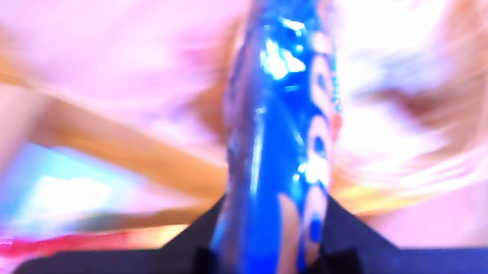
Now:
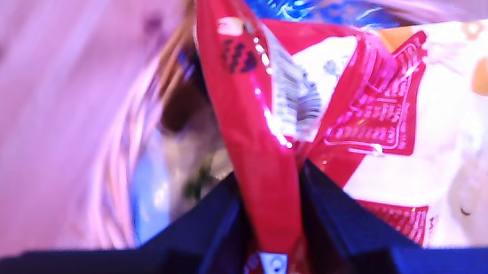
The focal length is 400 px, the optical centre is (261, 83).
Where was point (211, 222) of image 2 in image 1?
on the gripper
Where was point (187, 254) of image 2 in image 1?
on the gripper
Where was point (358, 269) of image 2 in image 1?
on the gripper
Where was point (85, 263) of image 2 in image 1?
on the gripper
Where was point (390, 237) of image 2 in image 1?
on the gripper
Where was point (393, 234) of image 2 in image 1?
on the gripper
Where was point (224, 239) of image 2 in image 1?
on the gripper
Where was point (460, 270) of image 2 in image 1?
on the gripper
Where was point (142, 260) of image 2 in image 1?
on the gripper
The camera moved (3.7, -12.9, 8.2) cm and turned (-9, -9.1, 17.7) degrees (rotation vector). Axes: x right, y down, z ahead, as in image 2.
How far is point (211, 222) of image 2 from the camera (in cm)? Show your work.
Match in image 1: it moves with the camera, so can't triangulate
Depth by eye ≈ 9.0 cm
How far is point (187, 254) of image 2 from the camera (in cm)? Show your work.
Match in image 1: it moves with the camera, so can't triangulate
Depth by eye ≈ 7.2 cm
